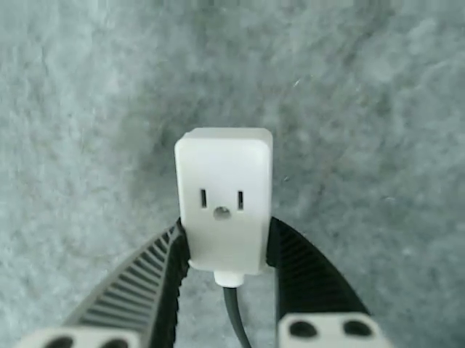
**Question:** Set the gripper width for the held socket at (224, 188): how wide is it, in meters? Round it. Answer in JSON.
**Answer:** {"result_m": 0.03}

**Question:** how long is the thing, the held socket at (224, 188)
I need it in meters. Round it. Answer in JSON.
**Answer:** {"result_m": 0.05}

